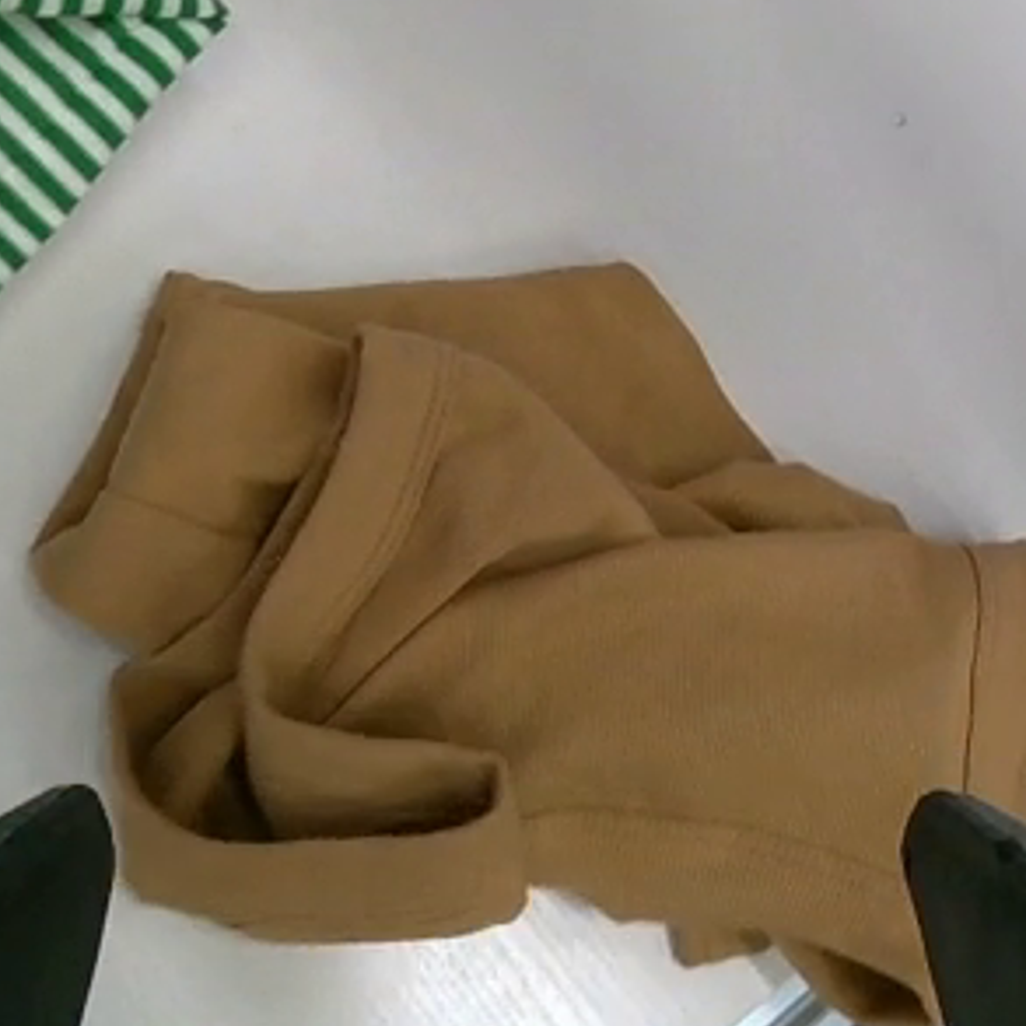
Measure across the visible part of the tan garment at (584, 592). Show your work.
True size ≈ 17.6 cm
Opposite edges: (542, 885), (631, 272)
Size in pixels = √((631 − 542)² + (885 − 272)²) = 619 px
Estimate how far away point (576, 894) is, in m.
0.379
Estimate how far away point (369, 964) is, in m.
0.361
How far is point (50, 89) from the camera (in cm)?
32.5
